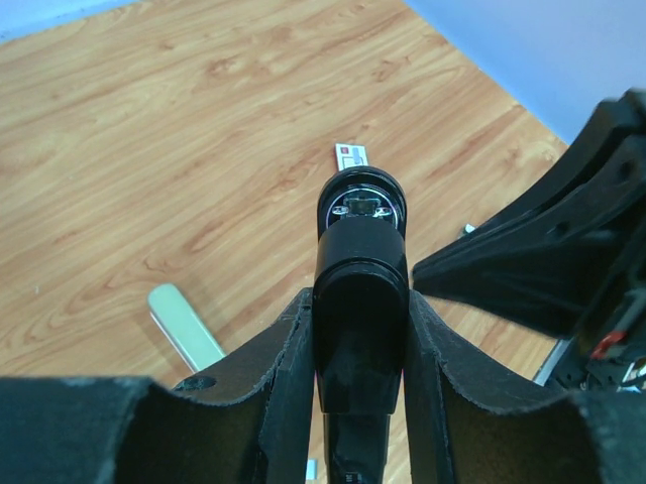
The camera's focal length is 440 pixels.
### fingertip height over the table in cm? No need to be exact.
31

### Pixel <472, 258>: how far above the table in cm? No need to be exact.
28

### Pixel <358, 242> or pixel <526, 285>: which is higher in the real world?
pixel <358, 242>

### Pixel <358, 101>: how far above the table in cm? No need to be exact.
0

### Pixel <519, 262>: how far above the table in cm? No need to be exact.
29

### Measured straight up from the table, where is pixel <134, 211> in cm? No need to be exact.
0

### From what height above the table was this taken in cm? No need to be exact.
44

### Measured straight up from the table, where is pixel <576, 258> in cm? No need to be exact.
31

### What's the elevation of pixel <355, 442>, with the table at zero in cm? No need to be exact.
30

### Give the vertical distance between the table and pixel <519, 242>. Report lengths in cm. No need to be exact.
30

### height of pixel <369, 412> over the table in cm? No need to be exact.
31

